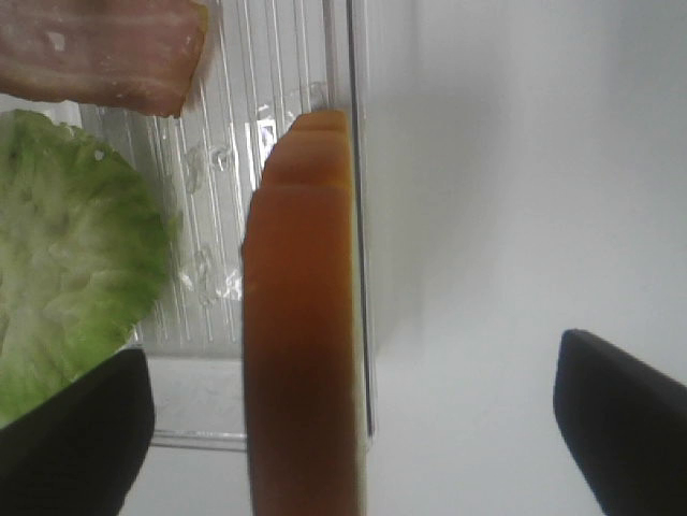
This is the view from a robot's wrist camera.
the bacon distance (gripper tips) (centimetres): 16.7
